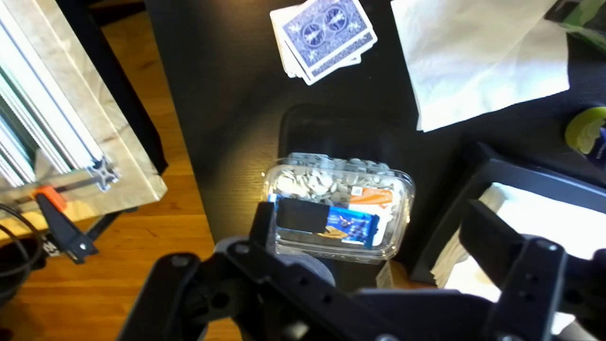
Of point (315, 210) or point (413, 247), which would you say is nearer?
point (315, 210)

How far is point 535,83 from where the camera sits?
1.347 feet

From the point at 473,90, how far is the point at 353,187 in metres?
0.186

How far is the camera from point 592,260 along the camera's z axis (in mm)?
113

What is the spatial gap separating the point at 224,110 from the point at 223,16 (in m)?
0.112

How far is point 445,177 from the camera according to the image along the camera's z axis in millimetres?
483

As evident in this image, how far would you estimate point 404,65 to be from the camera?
1.340ft

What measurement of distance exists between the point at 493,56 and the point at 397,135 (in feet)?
0.453

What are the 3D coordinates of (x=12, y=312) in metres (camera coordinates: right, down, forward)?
(-1.710, 0.814, 2.027)

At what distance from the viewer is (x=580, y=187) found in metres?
0.425

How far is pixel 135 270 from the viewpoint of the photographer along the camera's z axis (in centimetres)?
179.6

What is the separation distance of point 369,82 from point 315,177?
0.438 feet

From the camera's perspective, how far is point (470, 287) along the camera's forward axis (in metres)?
0.445

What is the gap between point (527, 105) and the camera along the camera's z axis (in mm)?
424

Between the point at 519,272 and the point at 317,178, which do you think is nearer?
the point at 519,272

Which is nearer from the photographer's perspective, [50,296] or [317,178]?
[317,178]

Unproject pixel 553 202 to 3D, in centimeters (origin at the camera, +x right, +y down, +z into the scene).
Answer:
(30.2, 3.6, 42.4)
